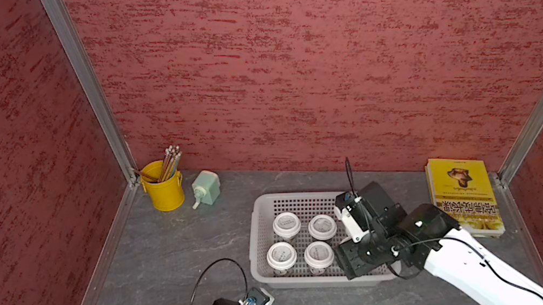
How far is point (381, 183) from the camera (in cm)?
121.9
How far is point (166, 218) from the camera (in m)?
1.114
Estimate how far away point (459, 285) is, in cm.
51.5
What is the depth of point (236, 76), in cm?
100.5
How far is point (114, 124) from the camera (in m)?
1.109
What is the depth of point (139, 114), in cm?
110.4
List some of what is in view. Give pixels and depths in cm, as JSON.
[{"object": "yellow pencil cup", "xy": [166, 194], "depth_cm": 110.1}, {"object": "pencils bunch", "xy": [171, 157], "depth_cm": 104.2}]
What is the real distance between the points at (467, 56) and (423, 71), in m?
0.108
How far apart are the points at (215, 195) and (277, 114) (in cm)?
29.3
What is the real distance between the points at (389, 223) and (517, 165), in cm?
84.1
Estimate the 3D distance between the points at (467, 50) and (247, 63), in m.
0.537
